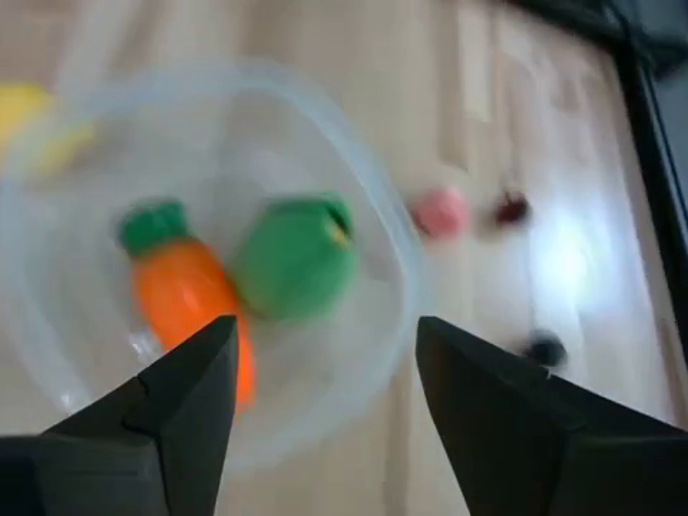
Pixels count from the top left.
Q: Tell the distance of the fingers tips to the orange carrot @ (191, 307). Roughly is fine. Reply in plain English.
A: Measured from the fingertips, the orange carrot @ (191, 307) is 10 cm away.
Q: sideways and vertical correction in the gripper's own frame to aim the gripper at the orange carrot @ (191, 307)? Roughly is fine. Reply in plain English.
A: To center the orange carrot @ (191, 307) on the tool axis, the gripper moves 5 cm to the left and 3 cm down.
